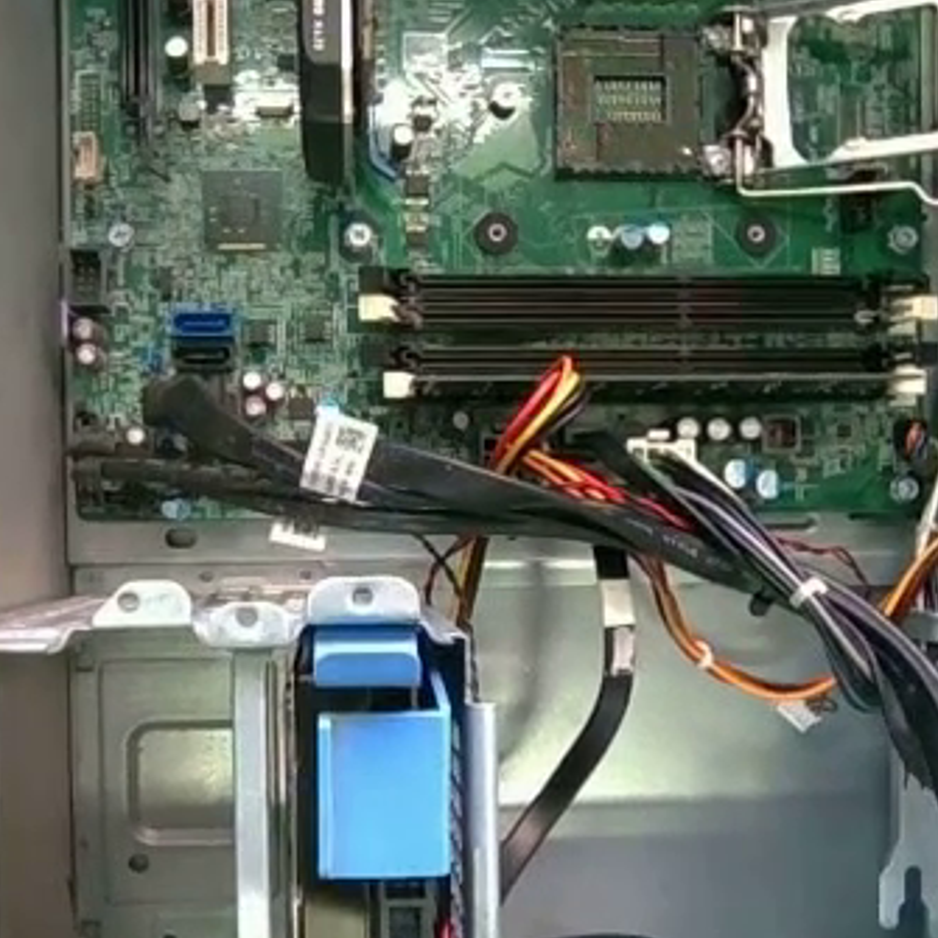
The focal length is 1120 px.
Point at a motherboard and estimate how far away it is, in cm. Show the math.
Pixel: (404, 155)
Edge pixels: (71, 196), (917, 196)
Apparent span = 917 - 71 = 846 px
Actual span ~ 23.9 cm
Distance from the camera = focal length * actual span / apparent span = 1120 * 23.9 / 846 = 31.6 cm
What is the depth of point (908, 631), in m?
0.299
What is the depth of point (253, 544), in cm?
32.3
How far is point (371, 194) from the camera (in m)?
0.311
